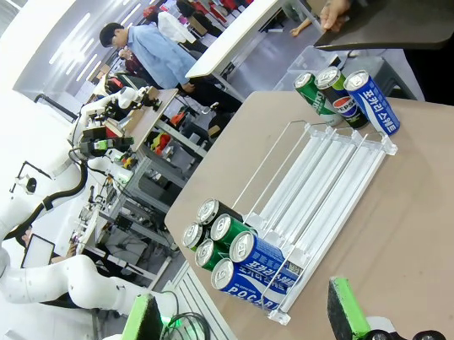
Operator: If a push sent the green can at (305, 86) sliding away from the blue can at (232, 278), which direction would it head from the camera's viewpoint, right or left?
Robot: Right.
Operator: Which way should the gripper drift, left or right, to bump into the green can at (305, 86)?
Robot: Right.
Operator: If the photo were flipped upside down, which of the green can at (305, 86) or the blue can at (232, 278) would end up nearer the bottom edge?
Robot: The green can.
